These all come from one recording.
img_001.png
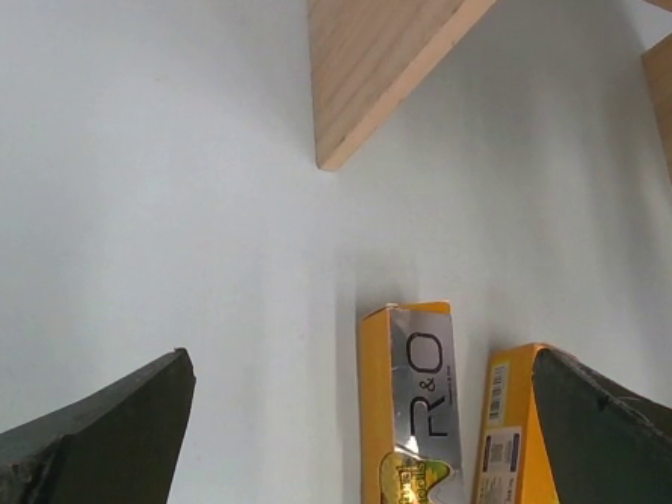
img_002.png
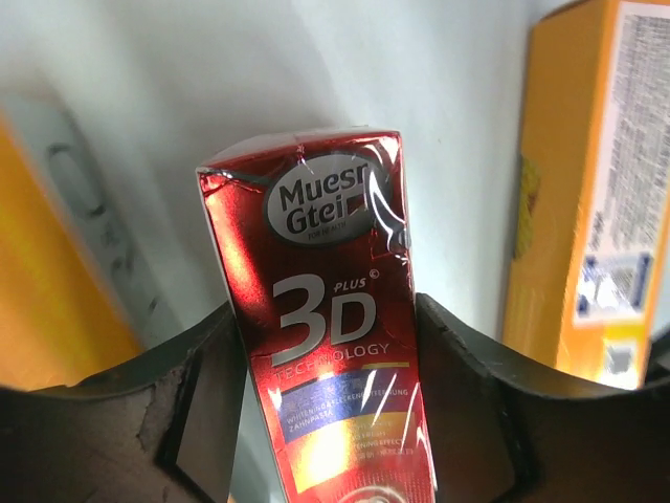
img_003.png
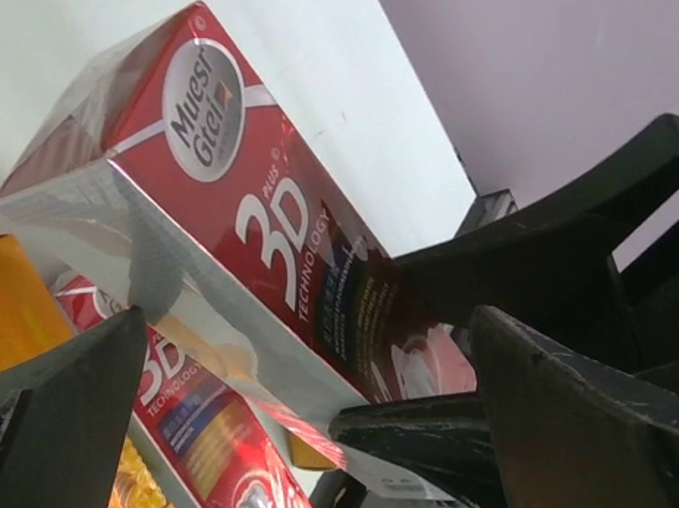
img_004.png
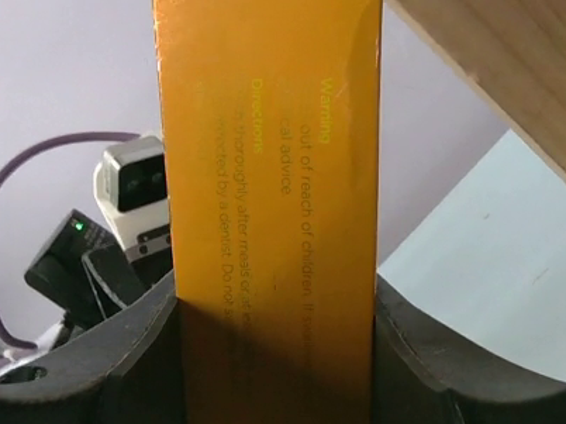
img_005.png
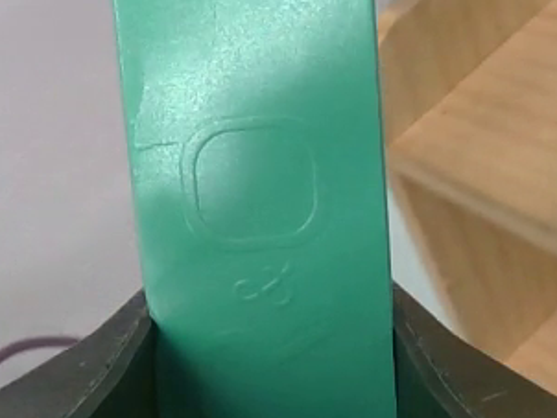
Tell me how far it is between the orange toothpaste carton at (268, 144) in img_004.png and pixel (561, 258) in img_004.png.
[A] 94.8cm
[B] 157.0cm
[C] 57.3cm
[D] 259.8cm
[C] 57.3cm
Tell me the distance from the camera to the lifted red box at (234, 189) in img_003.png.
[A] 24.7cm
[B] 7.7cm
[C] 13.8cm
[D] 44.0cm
[C] 13.8cm
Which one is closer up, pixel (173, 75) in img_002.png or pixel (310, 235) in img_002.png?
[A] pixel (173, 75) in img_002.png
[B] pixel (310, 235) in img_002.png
[B] pixel (310, 235) in img_002.png
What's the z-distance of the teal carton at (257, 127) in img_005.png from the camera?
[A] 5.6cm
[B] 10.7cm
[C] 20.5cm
[B] 10.7cm
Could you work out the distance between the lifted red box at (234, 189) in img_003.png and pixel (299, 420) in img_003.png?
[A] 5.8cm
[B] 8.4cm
[B] 8.4cm
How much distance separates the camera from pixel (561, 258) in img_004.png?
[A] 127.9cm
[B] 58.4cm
[B] 58.4cm
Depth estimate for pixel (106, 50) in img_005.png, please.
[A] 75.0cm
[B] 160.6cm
[A] 75.0cm
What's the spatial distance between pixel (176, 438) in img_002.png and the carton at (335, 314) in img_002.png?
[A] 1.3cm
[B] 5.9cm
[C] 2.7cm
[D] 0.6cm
[B] 5.9cm
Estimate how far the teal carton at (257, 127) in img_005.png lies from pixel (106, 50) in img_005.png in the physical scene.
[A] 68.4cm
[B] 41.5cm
[A] 68.4cm
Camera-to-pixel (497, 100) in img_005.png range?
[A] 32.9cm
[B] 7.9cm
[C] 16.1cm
[A] 32.9cm
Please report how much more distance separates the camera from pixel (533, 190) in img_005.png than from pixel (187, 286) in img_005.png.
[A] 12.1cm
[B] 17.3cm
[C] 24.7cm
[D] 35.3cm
[B] 17.3cm
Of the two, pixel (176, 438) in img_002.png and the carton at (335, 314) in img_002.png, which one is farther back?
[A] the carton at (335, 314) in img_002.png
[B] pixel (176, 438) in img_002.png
[A] the carton at (335, 314) in img_002.png
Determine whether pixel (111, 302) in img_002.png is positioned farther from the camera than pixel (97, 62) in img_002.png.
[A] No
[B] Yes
[A] No
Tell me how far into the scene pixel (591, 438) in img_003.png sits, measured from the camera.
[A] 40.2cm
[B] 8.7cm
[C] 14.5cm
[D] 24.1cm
[B] 8.7cm
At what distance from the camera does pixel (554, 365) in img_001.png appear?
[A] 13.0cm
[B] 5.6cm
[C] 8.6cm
[A] 13.0cm
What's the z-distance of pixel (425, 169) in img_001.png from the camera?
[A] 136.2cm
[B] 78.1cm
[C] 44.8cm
[C] 44.8cm
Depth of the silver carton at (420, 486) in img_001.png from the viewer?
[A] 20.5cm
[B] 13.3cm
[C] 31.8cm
[C] 31.8cm
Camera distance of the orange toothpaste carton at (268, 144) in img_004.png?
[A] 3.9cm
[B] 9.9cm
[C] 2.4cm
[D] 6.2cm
[B] 9.9cm
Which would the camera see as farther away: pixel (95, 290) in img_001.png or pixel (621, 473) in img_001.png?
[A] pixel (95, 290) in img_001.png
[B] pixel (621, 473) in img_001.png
[A] pixel (95, 290) in img_001.png
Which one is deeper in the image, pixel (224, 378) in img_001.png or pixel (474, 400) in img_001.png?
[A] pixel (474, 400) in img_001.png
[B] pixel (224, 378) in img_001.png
[A] pixel (474, 400) in img_001.png
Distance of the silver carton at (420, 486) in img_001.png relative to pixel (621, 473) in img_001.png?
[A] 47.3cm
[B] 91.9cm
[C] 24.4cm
[C] 24.4cm
